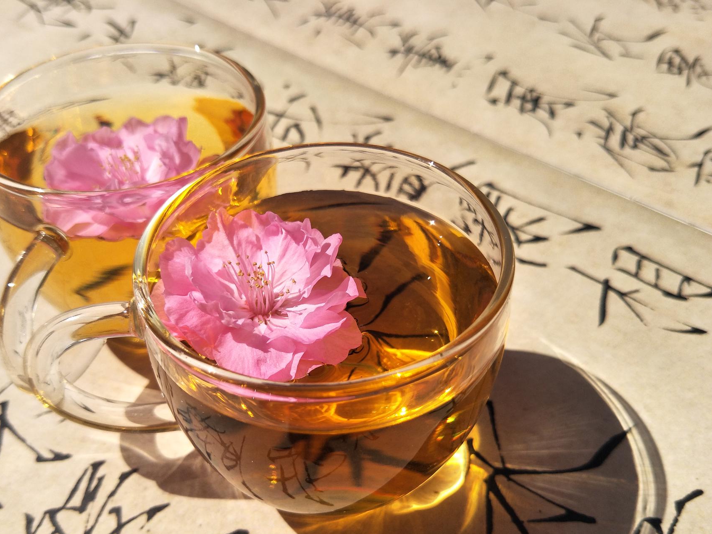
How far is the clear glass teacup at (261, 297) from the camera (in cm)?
14.8
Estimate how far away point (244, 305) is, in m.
0.12
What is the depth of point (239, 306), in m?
0.12
